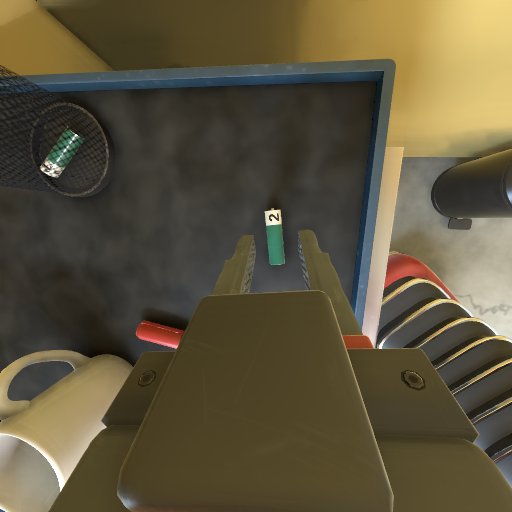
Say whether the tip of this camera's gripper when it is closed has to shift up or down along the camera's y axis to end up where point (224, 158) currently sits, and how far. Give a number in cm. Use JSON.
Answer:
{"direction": "up", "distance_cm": 7.8}

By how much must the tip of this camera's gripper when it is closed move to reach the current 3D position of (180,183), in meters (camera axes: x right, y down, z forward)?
(-0.088, -0.058, 0.037)

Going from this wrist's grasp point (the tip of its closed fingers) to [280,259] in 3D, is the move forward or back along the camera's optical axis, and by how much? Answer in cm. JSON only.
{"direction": "forward", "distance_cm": 2.4}

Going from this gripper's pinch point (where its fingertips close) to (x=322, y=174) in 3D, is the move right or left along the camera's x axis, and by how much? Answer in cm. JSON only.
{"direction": "right", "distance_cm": 4.2}

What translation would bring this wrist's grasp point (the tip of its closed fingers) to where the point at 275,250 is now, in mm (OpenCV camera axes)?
(1, 6, 23)

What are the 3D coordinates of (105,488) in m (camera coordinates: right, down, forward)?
(-0.028, 0.043, 0.040)

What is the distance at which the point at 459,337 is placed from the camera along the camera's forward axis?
703 millimetres

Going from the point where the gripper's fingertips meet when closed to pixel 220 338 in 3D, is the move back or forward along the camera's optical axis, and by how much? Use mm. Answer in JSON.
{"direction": "back", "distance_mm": 127}

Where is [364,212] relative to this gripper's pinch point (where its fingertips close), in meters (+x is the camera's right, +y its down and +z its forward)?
(0.078, -0.027, 0.019)

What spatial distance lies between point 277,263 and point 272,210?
47mm

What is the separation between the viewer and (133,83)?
0.621ft

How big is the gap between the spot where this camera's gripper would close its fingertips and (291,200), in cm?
5.1

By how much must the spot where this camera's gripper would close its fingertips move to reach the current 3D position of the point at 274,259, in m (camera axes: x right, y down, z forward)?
(0.001, 0.014, 0.025)

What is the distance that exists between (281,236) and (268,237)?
0.01m

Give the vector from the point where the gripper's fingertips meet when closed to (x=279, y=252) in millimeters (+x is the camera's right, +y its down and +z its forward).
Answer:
(5, 7, 23)

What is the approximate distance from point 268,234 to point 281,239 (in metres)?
0.01

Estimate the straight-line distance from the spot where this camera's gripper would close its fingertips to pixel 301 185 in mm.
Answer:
63

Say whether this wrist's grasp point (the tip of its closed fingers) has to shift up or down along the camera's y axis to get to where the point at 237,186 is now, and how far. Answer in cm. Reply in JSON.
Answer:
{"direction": "up", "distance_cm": 5.4}

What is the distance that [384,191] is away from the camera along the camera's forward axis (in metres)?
0.21

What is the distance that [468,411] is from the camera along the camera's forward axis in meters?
0.58
